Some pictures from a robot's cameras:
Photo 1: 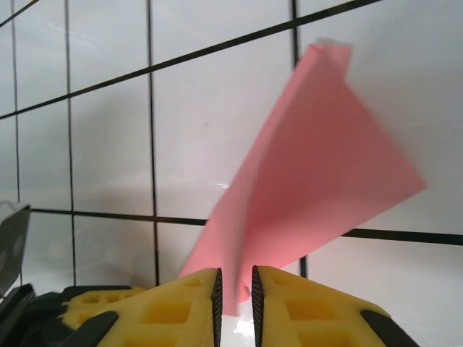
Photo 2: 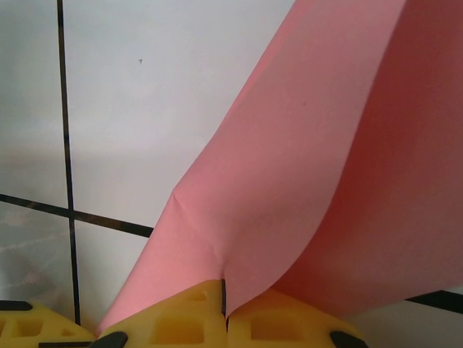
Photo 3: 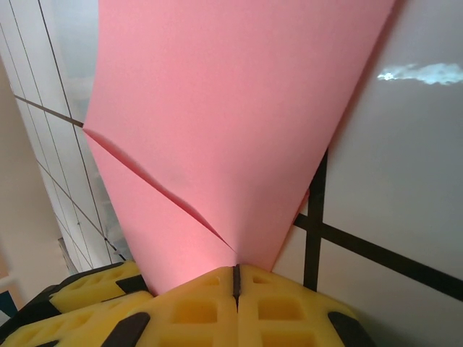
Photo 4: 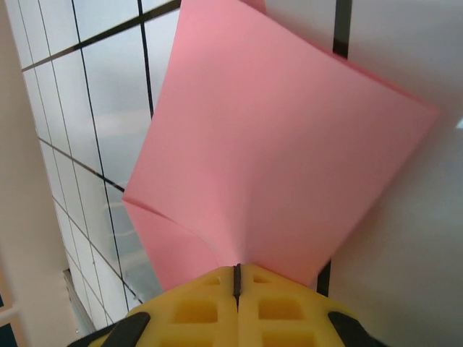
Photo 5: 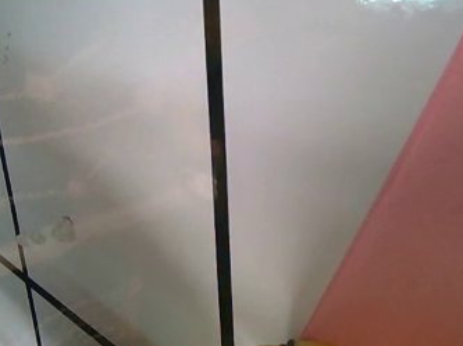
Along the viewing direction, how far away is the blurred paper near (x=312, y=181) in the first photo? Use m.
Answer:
I'd estimate 0.135m.
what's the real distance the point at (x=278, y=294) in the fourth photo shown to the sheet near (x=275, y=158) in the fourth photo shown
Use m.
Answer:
Estimated: 0.035m.
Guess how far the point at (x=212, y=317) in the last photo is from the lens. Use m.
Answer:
0.112m, roughly.
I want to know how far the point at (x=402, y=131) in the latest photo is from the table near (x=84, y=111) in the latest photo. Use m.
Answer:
They're about 0.082m apart.
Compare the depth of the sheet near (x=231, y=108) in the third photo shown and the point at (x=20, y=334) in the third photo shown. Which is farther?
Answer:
The point at (x=20, y=334) in the third photo shown lies farther out.
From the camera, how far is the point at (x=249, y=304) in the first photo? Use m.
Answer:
I'd say 0.154m.
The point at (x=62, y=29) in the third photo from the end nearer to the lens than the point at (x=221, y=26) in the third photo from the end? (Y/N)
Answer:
N
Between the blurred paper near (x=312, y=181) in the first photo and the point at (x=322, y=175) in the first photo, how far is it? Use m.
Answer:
Looks like 0.006m.
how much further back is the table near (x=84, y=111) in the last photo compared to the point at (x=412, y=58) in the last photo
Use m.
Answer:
Just about 0.063m.
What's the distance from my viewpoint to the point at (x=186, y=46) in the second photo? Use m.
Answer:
Its depth is about 0.095m.
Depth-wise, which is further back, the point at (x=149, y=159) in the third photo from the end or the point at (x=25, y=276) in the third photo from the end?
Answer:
The point at (x=25, y=276) in the third photo from the end is deeper.
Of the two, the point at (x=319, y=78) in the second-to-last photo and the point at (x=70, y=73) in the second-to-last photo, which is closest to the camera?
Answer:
The point at (x=319, y=78) in the second-to-last photo is closer to the camera.
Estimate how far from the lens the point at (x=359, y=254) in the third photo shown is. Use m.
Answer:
Somewhere near 0.059m.
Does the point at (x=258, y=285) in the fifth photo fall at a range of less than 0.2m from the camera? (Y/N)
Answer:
Y
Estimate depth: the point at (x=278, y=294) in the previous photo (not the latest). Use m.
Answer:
0.071m from the camera.
